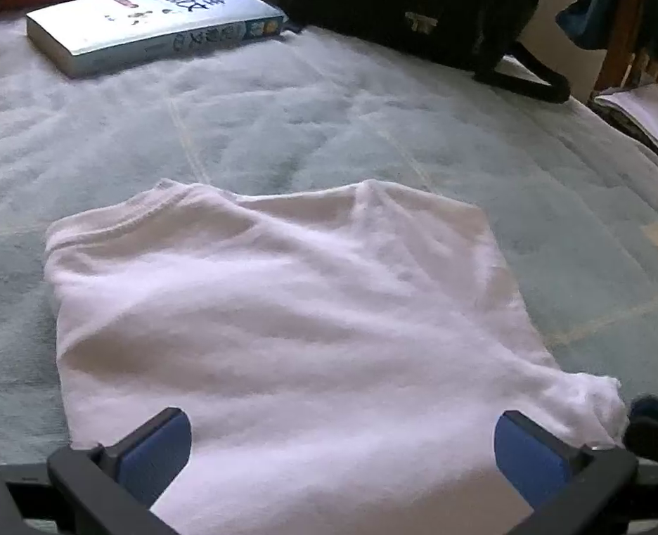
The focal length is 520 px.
Q: What's the z-distance of the spot at 244,155 from the camera in centimetres?
A: 35.6 cm
Q: Does the spot at 8,328 fall at a range of less than 17 cm from the camera? Yes or no?
A: no
Q: i need the depth for the spot at 169,88
Report lengths in centimetres.
A: 42.4 cm
Q: Quick one: depth of the spot at 369,375 in centimetres?
A: 20.5 cm
Q: I'd like the distance from the camera to the spot at 402,419. Report lengths in centimetres.
A: 19.2 cm
